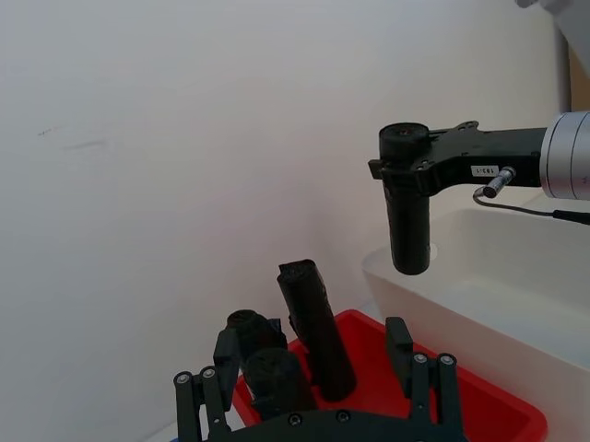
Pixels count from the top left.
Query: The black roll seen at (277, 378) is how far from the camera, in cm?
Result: ~24 cm
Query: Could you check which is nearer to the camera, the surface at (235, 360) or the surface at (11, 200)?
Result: the surface at (235, 360)
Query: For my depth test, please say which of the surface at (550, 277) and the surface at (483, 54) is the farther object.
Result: the surface at (483, 54)
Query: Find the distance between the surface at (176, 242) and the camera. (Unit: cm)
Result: ~43 cm
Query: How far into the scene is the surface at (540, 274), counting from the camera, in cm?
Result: ~45 cm
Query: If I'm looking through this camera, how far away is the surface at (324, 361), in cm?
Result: ~39 cm
